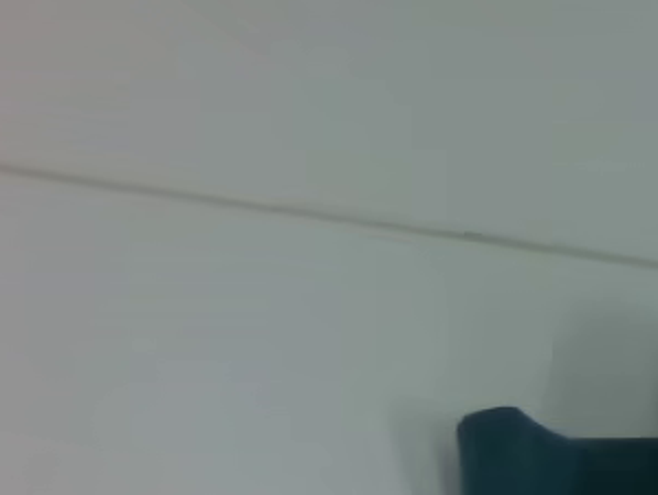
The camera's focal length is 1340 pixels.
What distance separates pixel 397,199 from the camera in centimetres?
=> 32.3 centimeters
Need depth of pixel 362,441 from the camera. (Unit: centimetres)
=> 26.8 centimeters
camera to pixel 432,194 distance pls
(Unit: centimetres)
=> 32.7 centimeters
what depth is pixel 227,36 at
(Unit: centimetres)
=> 35.1 centimeters
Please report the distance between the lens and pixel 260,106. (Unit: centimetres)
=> 33.4 centimeters
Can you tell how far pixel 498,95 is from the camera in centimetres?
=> 36.2 centimeters
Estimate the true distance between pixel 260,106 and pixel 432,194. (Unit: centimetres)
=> 4.8 centimeters
